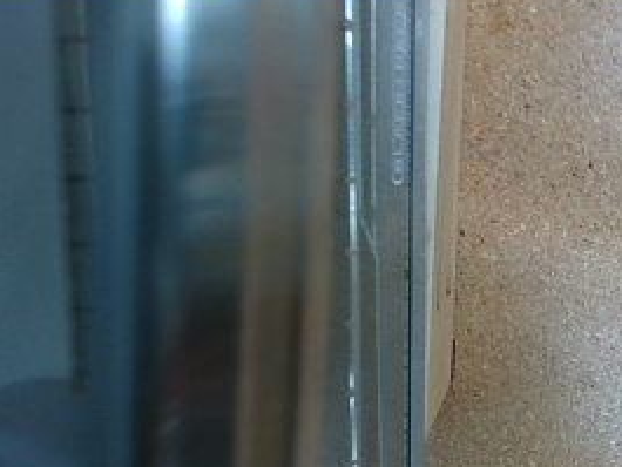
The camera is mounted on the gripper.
Input: The spot at (555, 226) is less than 40 centimeters from camera, true?
Output: yes
Input: Could you estimate how far the spot at (395, 458) is from the camera? Roughly is fine.
Output: 24 centimeters
Input: From the camera's viewpoint, is the spot at (458, 22) closer in than the spot at (407, 418)?
Output: no
Input: depth check: the spot at (411, 294) vs the spot at (536, 465), which is farther
Output: the spot at (536, 465)
Input: Let me know the depth of the spot at (393, 463). Roughly is fine.
Output: 24 centimeters
